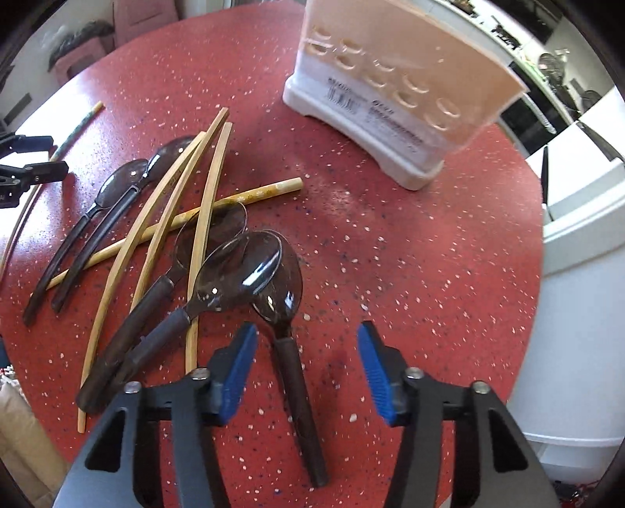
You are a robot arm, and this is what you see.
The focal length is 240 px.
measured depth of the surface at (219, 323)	13.7 centimeters
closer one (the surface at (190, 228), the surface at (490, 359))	the surface at (190, 228)
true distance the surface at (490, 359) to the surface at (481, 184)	21.2 centimeters
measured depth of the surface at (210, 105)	18.0 centimeters
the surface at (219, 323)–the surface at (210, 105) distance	19.9 centimeters
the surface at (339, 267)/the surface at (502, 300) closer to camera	the surface at (339, 267)
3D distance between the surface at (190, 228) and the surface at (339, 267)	10.3 centimeters
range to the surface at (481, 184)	23.6 centimeters
